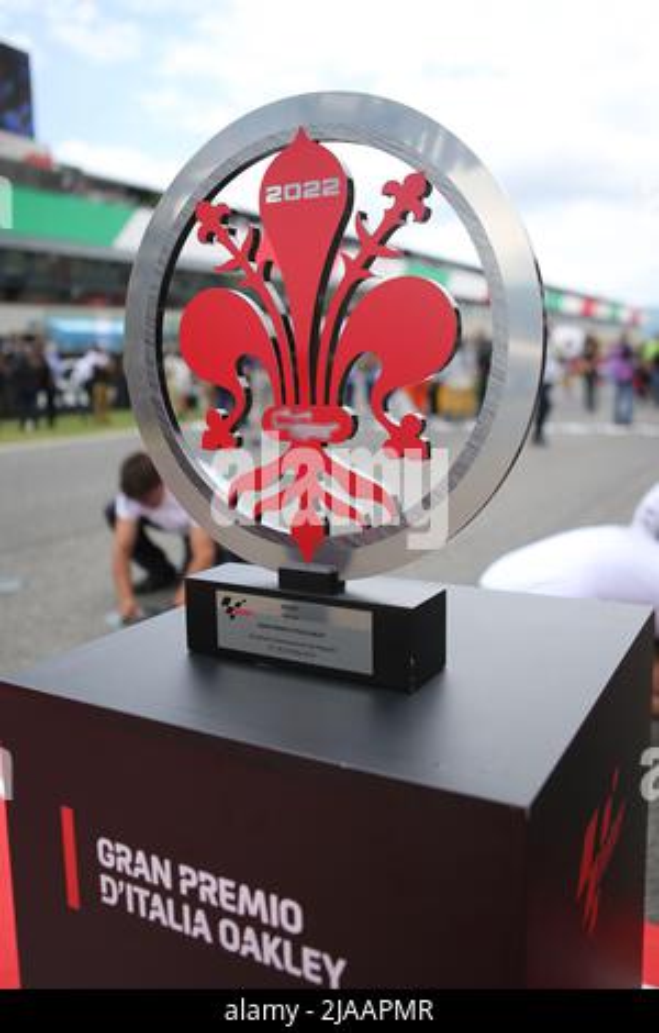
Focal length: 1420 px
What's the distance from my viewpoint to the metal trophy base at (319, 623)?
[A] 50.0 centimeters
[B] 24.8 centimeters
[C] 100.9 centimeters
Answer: [C]
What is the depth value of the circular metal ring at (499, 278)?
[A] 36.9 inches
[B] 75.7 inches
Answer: [A]
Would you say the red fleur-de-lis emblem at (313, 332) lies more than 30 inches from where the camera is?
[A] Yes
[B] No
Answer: [A]
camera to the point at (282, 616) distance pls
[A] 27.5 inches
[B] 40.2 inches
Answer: [B]
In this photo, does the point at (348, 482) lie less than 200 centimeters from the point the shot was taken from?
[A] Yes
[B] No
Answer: [A]
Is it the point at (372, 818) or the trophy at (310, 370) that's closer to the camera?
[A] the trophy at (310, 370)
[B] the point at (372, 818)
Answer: [B]
